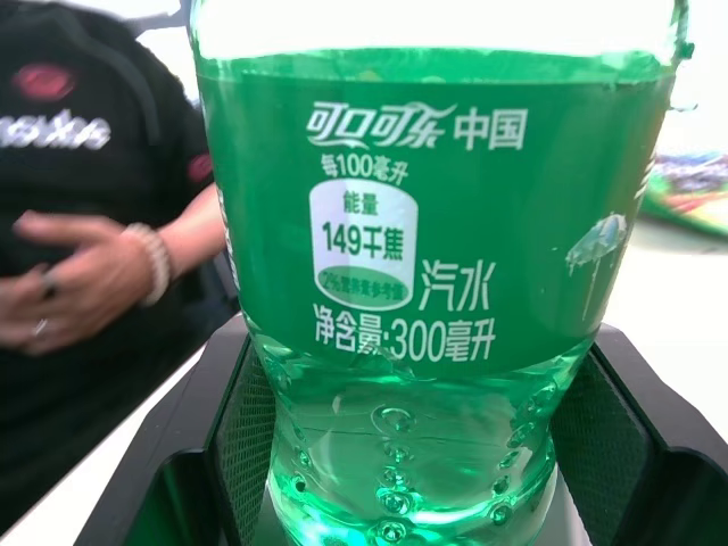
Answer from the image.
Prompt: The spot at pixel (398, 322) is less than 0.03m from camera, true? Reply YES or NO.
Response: NO

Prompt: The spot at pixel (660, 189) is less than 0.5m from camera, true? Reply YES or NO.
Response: YES

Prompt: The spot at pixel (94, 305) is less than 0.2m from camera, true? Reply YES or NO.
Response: NO

